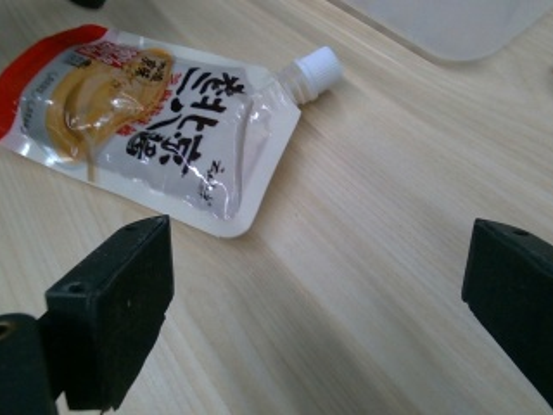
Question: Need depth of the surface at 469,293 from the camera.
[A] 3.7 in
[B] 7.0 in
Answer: A

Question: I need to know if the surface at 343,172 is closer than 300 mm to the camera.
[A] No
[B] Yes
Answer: B

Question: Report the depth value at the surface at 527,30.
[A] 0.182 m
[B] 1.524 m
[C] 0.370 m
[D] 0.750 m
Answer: A

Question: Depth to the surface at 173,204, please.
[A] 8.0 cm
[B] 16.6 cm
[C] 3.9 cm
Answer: B

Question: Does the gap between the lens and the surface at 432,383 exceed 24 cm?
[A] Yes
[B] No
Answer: B

